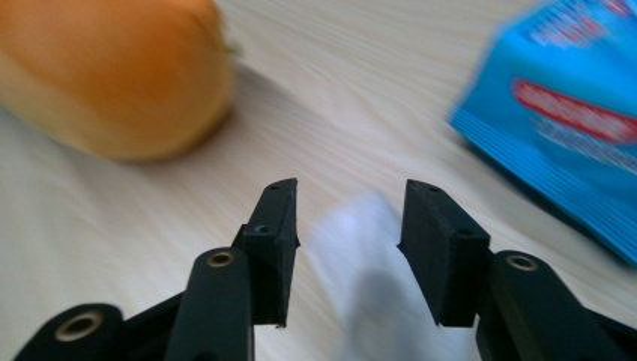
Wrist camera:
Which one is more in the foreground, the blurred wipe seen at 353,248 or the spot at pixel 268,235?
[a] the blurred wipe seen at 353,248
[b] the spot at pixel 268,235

b

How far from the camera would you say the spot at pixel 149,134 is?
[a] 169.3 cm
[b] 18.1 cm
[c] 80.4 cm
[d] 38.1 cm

b

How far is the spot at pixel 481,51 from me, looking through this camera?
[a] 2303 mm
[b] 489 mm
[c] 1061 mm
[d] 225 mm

d

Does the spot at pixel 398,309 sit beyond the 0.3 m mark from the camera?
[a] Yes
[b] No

b

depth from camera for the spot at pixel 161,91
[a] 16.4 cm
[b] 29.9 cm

a

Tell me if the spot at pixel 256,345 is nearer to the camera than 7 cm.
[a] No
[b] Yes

a

